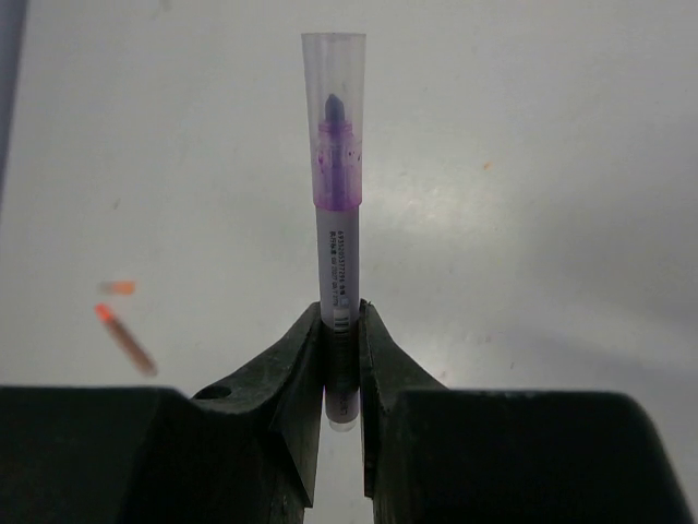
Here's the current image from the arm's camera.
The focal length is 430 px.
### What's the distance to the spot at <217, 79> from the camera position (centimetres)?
Approximately 39.6cm.

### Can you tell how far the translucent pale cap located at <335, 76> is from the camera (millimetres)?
The depth is 93mm.

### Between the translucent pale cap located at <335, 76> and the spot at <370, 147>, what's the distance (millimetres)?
Somewhere around 244mm.

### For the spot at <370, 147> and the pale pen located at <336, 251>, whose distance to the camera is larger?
I'd go with the spot at <370, 147>.

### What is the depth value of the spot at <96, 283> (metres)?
Its depth is about 0.467m.

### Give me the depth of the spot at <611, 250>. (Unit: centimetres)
Roughly 26.4cm.

